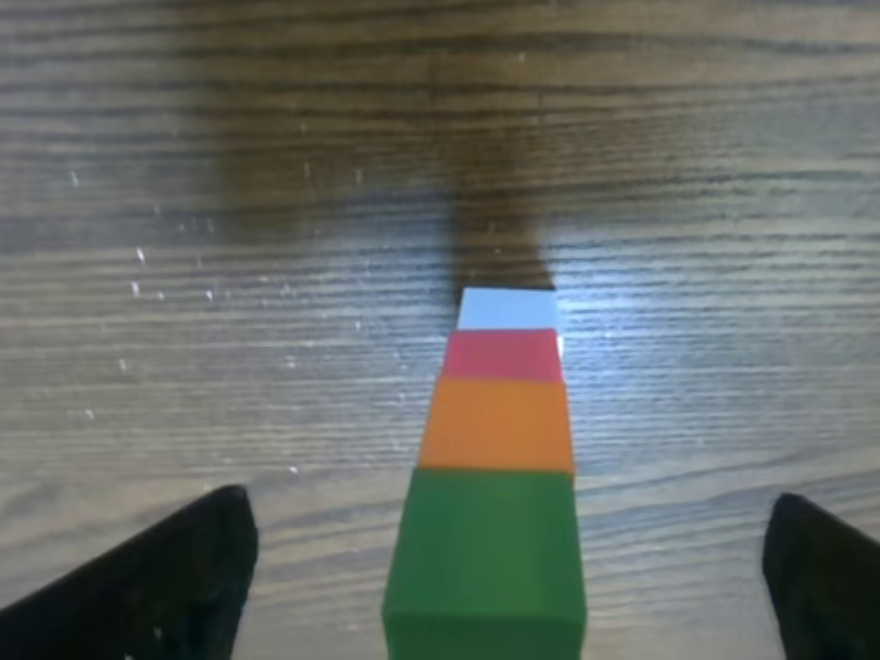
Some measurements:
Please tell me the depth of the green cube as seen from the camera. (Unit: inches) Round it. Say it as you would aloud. three inches
